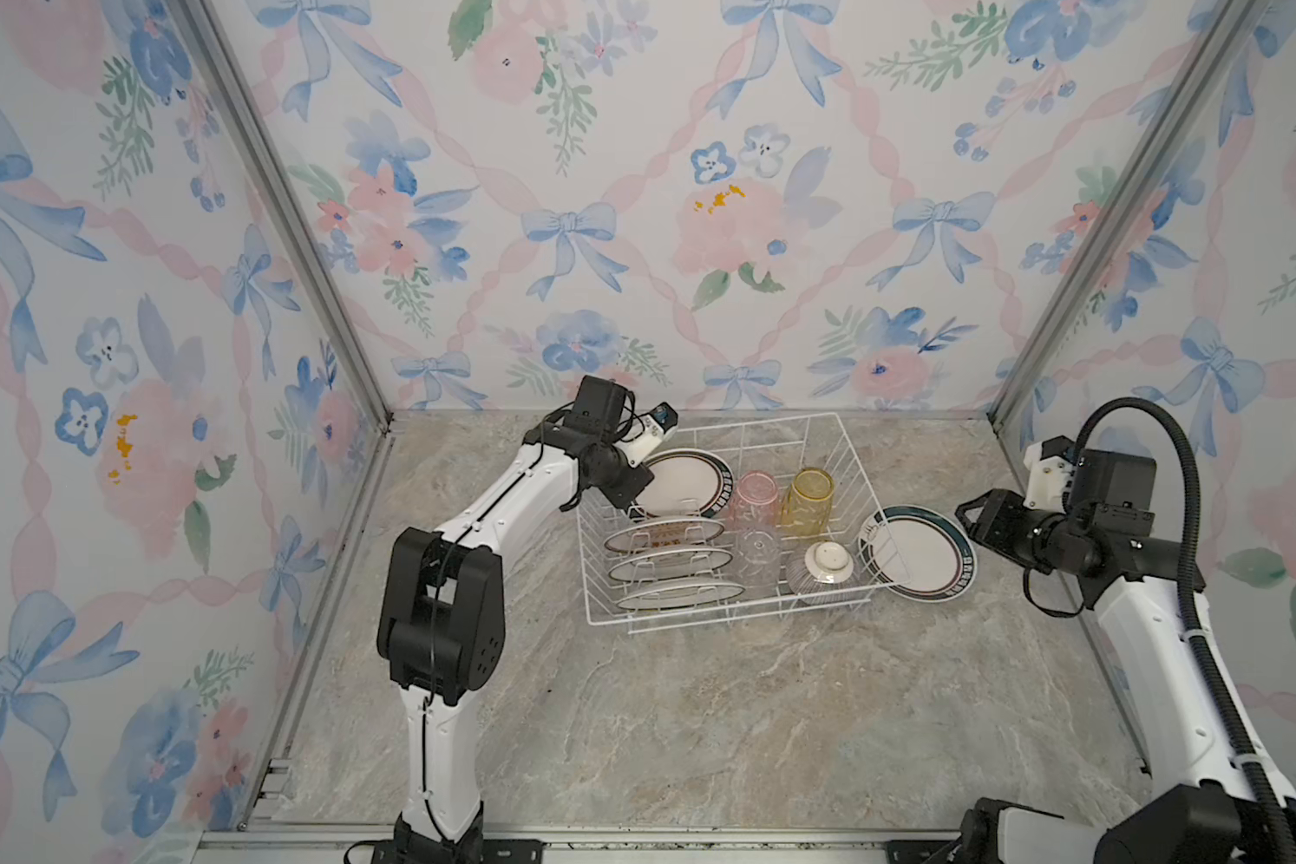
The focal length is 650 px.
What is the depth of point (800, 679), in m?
0.909
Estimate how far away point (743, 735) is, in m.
0.861
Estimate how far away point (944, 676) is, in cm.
91.3
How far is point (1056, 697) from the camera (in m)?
0.896
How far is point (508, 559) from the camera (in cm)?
59.0
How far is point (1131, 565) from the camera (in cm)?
53.5
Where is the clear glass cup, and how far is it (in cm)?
(616, 665), 92.1 cm
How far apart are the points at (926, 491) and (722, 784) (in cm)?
61.3
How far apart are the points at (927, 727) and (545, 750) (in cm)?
51.1
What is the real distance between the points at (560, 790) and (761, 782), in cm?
25.4
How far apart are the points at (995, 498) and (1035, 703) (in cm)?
36.2
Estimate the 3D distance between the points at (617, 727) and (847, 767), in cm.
30.4
